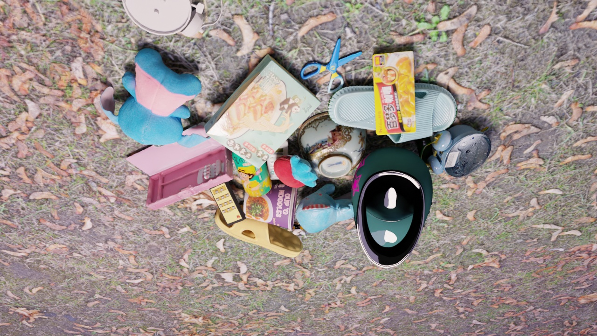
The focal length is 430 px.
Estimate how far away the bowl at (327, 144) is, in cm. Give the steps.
Edges: (298, 129), (361, 159)
True size parallel to the image plane ≈ 15.3 cm
Size in the image = √((361 - 298)² + (159 - 129)²) = 70 px
Distance from the camera = focal length × true size / size in the image = 430 × 15.3 / 70 = 94.0 cm
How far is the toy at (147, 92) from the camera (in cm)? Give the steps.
Edges: (102, 94), (199, 93)
True size parallel to the image plane ≈ 19.0 cm
Size in the image = √((199 - 102)² + (94 - 93)²) = 97 px
Distance from the camera = focal length × true size / size in the image = 430 × 19.0 / 97 = 84.2 cm
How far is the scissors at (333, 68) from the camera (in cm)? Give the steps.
Edges: (356, 51), (332, 93)
True size parallel to the image plane ≈ 9.4 cm
Size in the image = √((356 - 332)² + (93 - 51)²) = 48 px
Distance from the camera = focal length × true size / size in the image = 430 × 9.4 / 48 = 84.2 cm
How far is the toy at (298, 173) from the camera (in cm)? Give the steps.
Edges: (274, 171), (314, 171)
True size parallel to the image plane ≈ 9.0 cm
Size in the image = 314 - 274 = 40 px
Distance from the camera = focal length × true size / size in the image = 430 × 9.0 / 40 = 96.8 cm
